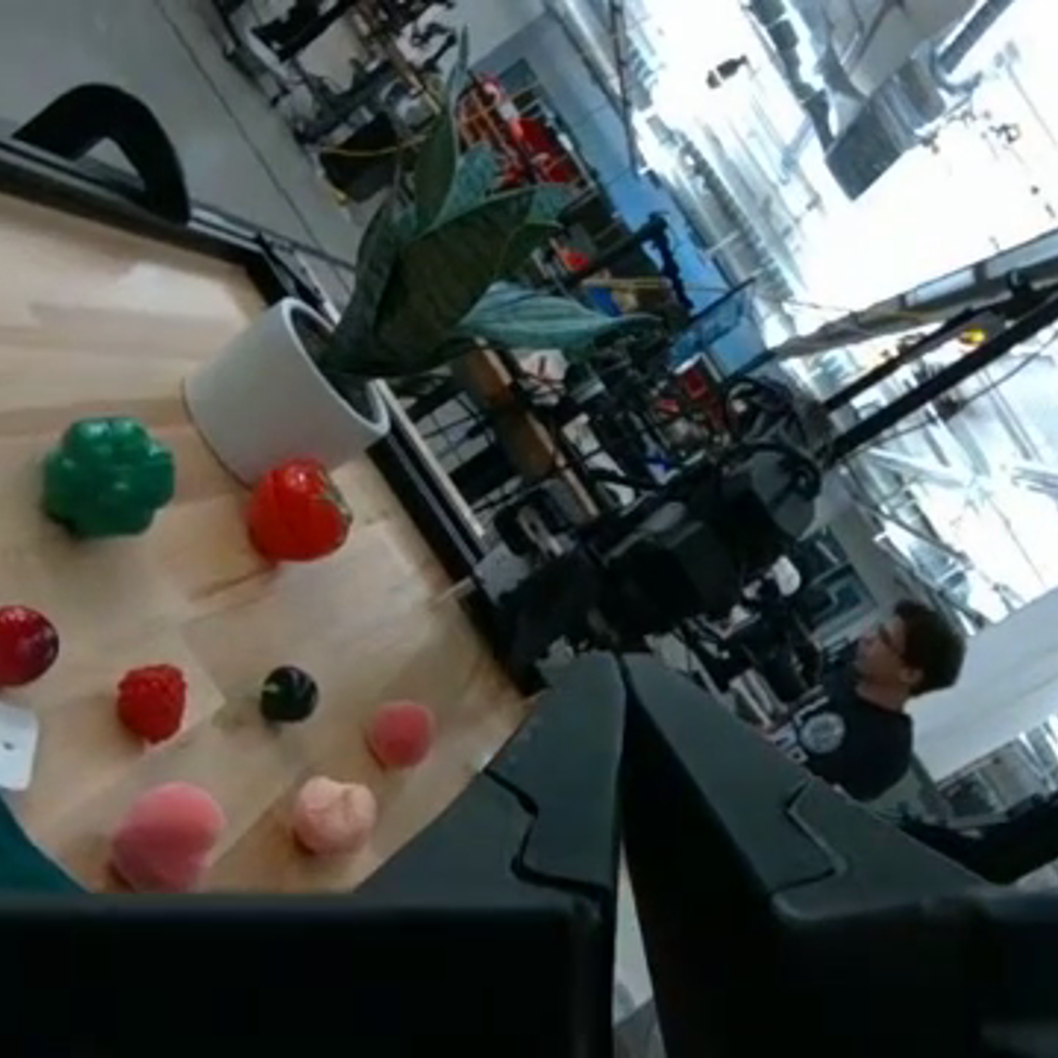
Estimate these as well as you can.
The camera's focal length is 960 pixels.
Pushed sideways the long way to the frame's border, which border does the pot located at (x=268, y=409) hit, left or right? Return JSON.

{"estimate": "right"}

Is it true that the pot located at (x=268, y=409) is anywhere but the left half of the image? Return JSON.

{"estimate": "no"}

If this photo were rotated a quarter turn anticlockwise, which part would the small red tomato located at (x=295, y=509) end up in, top or bottom? Return JSON.

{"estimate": "bottom"}

